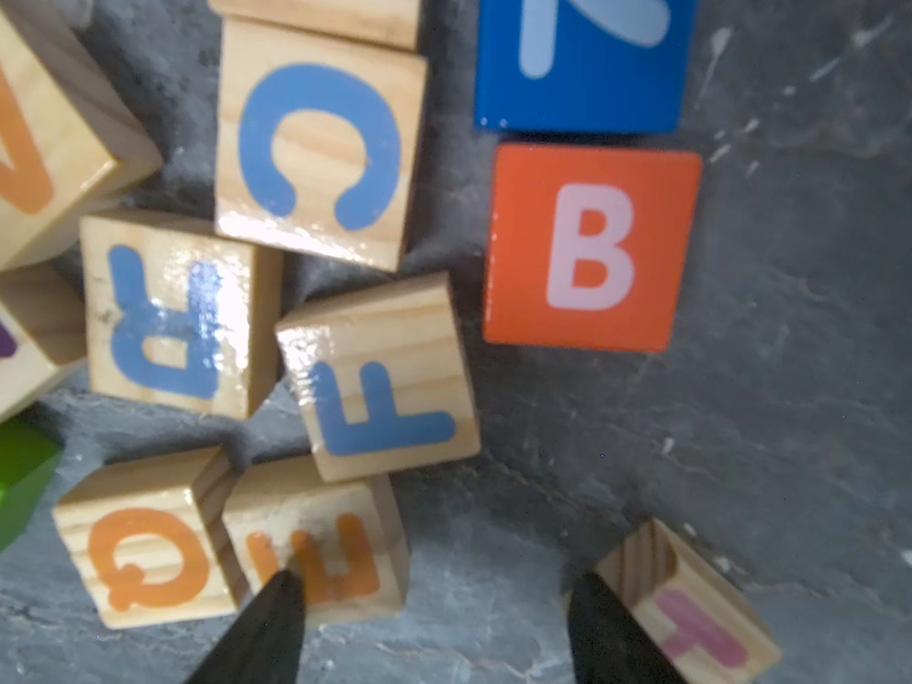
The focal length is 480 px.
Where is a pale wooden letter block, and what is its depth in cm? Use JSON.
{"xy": [141, 526], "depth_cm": 9.3}
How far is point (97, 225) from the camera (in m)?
0.076
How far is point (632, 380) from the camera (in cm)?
9.5
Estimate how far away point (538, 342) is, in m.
0.078
